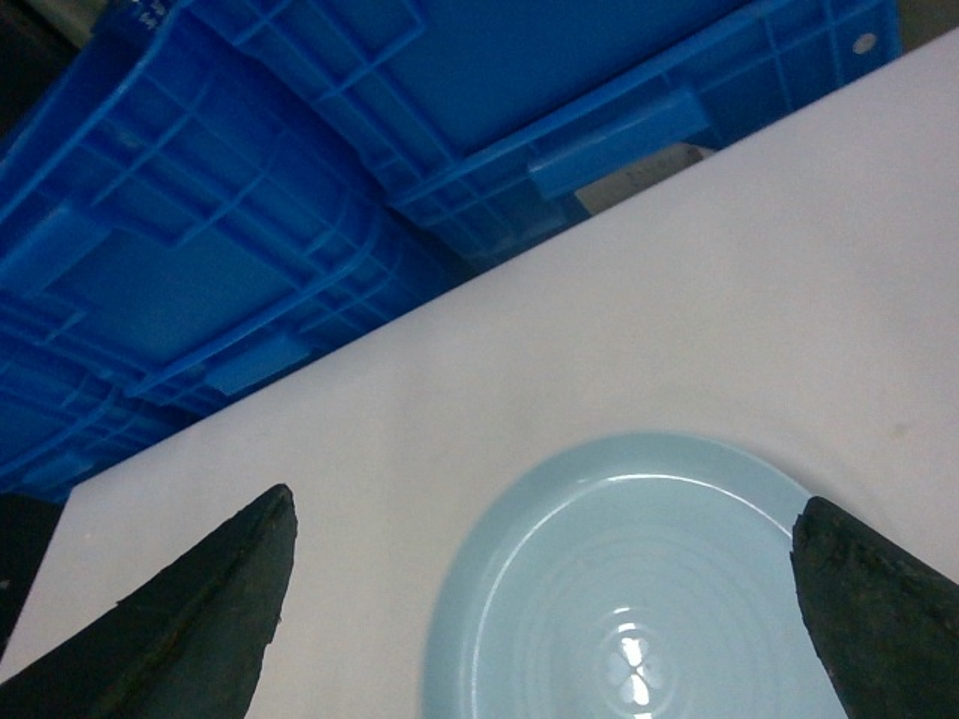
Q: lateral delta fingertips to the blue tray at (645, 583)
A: Should be 5.3 cm to the right.
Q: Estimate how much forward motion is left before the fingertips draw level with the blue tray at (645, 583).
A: The blue tray at (645, 583) is 9.0 cm ahead.
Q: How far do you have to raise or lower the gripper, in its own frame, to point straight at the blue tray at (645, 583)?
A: Should be 12.4 cm down.
